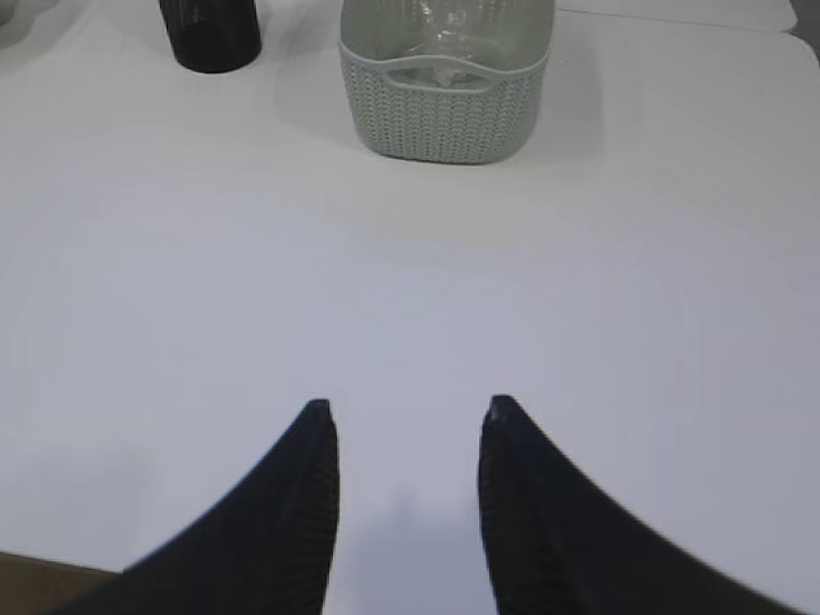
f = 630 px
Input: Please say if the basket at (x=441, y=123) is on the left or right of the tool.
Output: right
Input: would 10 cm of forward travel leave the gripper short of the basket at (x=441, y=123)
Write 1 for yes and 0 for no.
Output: 1
